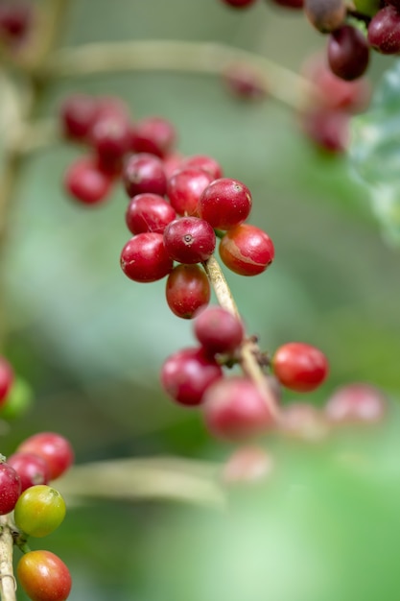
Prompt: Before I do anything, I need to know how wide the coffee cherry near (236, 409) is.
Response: Approx. 12mm.

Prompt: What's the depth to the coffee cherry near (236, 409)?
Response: Approx. 218mm.

